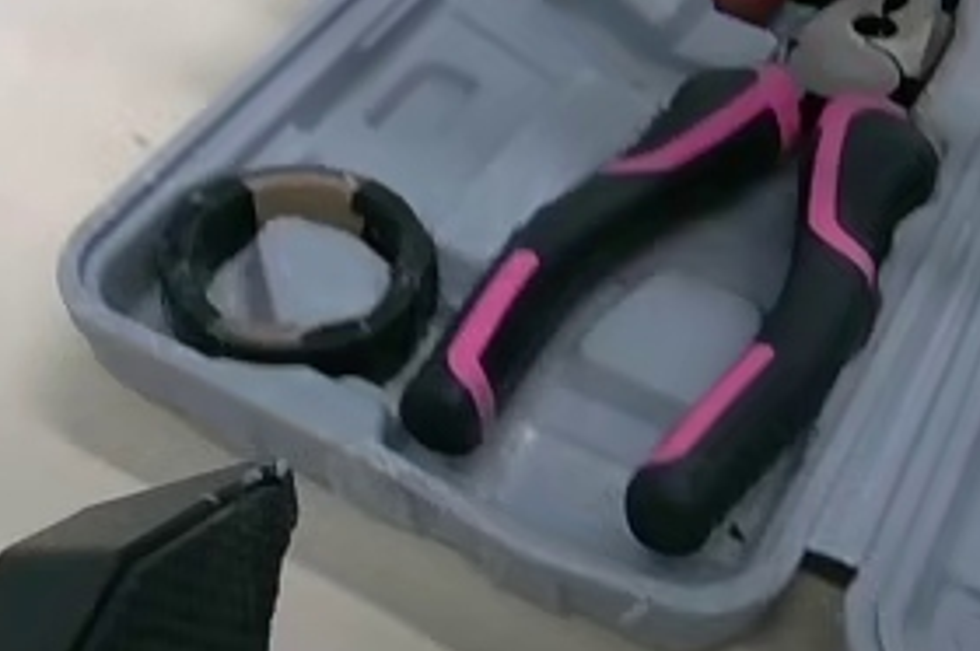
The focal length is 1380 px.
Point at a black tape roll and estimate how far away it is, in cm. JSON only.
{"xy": [215, 222], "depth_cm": 22.0}
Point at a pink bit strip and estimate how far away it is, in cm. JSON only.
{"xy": [775, 92], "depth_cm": 24.8}
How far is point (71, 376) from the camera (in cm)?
21.2
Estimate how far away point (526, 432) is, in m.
0.210
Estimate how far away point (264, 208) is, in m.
0.226
